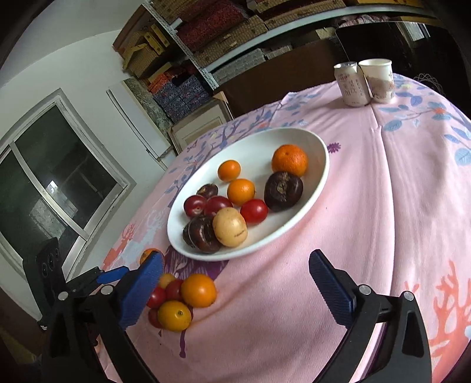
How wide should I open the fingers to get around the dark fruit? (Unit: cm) 4.2 cm or so.
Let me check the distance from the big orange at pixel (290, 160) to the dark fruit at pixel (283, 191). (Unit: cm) 4.0 cm
